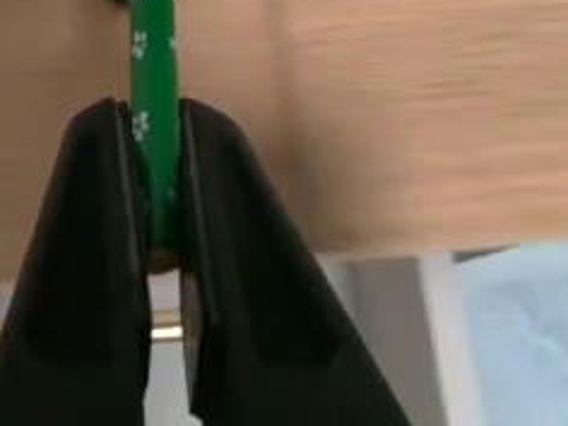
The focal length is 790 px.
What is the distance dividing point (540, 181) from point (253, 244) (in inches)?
3.73

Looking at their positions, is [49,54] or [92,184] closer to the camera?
[92,184]

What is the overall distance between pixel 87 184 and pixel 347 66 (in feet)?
0.274

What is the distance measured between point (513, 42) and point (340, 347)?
0.113m

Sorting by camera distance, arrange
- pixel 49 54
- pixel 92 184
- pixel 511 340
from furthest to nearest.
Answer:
pixel 511 340
pixel 49 54
pixel 92 184

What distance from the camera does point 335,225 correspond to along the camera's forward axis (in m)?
0.170

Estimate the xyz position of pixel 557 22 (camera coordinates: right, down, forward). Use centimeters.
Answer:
(5.7, -4.1, 18.3)

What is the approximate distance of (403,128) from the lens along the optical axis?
17.6 centimetres

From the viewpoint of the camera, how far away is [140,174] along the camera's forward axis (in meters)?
0.116

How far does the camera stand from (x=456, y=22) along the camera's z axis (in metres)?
0.179

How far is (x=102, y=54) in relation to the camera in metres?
0.166

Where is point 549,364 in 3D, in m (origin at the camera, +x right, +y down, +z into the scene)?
(0.282, 0.164, 0.976)

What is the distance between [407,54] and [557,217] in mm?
45

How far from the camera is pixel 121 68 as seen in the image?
16.6cm

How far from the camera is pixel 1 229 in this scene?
15.8 centimetres

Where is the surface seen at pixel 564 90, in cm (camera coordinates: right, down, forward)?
(5.7, -2.7, 18.2)

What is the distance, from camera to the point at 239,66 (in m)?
0.170

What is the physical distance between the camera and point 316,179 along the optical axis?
0.171 m

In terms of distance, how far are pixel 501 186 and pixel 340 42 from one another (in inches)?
1.75

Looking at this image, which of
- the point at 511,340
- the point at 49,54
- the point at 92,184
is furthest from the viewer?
the point at 511,340

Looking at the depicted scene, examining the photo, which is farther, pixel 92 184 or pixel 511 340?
pixel 511 340
